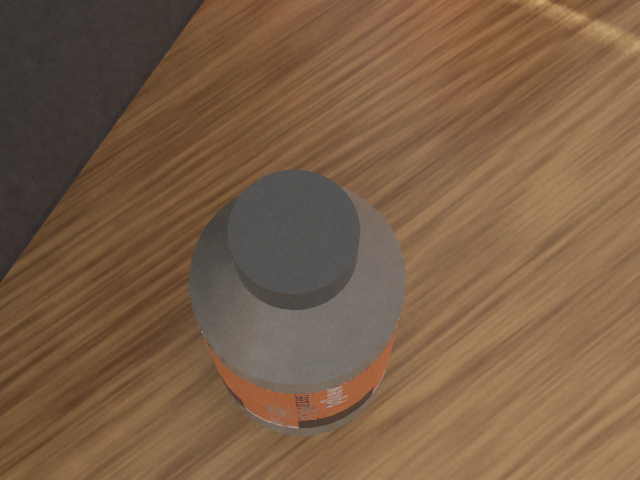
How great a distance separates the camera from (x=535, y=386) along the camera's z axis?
1.098 feet

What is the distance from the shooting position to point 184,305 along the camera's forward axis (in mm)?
344

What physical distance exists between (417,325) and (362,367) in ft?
0.274

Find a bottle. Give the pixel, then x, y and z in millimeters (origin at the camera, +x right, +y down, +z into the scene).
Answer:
(298, 300), at (-5, 14, 231)

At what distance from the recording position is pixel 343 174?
1.182ft

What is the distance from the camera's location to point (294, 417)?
29.8 centimetres

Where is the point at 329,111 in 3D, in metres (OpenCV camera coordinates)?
(0.003, -0.046, 0.369)

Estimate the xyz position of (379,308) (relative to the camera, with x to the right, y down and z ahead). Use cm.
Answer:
(1.5, 1.7, 25.4)

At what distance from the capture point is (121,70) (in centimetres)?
33.7

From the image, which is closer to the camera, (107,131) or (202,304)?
(202,304)

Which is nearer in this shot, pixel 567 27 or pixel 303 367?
pixel 303 367

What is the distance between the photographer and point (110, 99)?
344mm

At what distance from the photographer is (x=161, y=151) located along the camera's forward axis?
1.193ft

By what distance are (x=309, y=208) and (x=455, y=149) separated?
0.142 m

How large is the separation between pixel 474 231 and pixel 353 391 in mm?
93

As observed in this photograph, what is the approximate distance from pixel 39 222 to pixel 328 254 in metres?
0.155

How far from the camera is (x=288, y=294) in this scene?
22.7cm

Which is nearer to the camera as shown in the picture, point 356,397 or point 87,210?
point 356,397
